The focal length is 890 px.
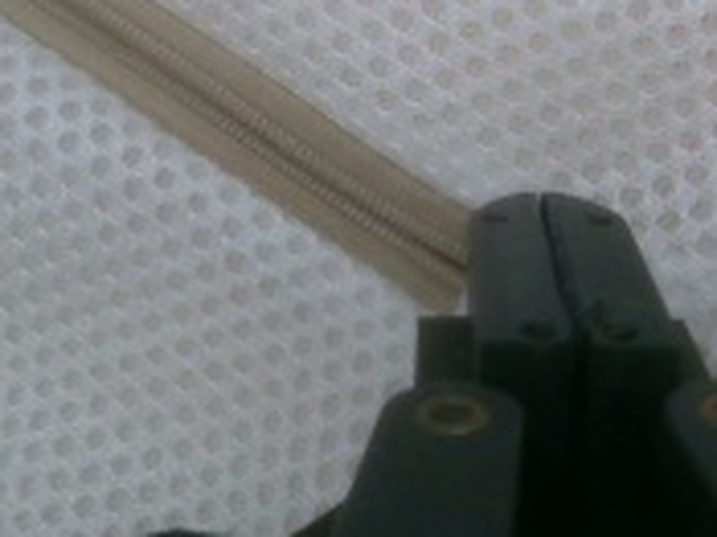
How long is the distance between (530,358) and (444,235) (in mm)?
33

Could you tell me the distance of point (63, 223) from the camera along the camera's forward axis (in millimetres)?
108

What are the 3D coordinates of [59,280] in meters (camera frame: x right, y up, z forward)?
(-0.034, -0.001, 0.108)

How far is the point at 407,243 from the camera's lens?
99mm

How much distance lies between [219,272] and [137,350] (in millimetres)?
13

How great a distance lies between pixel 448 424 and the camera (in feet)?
0.210

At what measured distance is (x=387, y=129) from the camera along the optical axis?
10.1 centimetres

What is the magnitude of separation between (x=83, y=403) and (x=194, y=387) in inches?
0.54

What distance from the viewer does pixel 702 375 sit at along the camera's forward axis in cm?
6.7

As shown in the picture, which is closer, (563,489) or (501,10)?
(563,489)

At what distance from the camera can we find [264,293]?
101mm

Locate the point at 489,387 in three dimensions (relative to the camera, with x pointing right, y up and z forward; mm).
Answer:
(10, -9, 67)

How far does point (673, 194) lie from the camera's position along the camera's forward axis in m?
0.091

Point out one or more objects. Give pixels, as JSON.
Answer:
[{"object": "band", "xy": [59, 2]}]

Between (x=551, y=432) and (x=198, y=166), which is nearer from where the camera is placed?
(x=551, y=432)

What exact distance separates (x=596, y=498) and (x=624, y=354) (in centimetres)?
1.2

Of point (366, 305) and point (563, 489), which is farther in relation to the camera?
point (366, 305)

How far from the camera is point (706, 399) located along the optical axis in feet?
0.204
